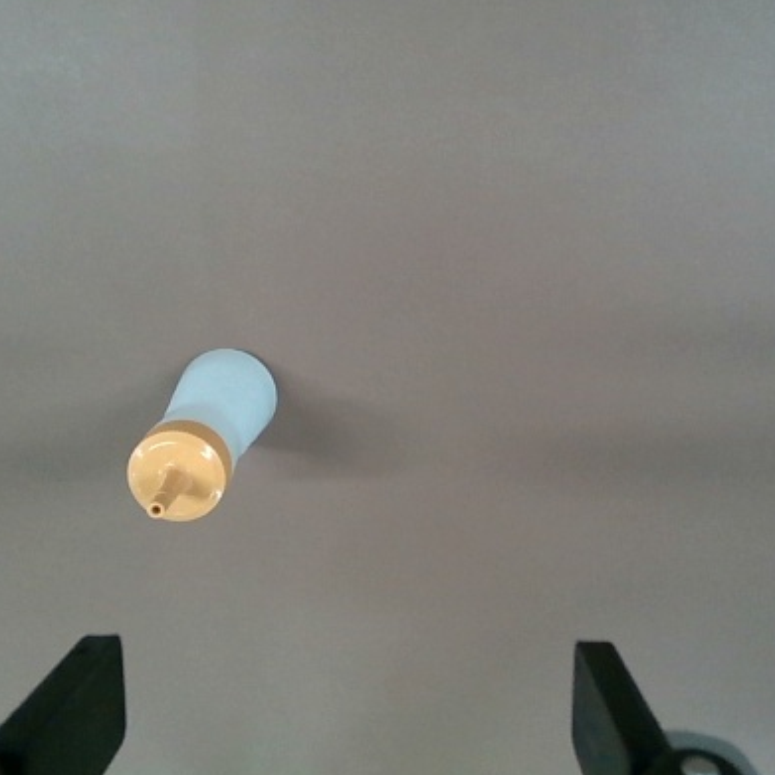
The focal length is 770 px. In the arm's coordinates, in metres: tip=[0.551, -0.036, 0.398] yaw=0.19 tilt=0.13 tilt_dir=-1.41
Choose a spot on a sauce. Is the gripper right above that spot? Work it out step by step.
Sauce: at (207, 435)
Where the gripper would land: (386, 324)
Error right in the image: about -0.095 m
Error up in the image: about -0.034 m
Image right, in the arm's axes = (cos(yaw), sin(yaw)) = (cos(0.19), sin(0.19)) = (0.982, 0.189)
Image up, in the arm's axes = (-sin(yaw), cos(yaw)) = (-0.189, 0.982)
Move = error right * image right + error up * image up = -0.095 * (0.982, 0.189) + (-0.034) * (-0.189, 0.982) = (-0.087, -0.051) m
Target = tip + move = (0.551, -0.036) + (-0.087, -0.051) = (0.464, -0.087) m
Distance to move = sqrt((-0.087)^2 + (-0.051)^2) = 0.101 m
Lined up (within 0.02 m)? 0.101 >= 0.02, so no
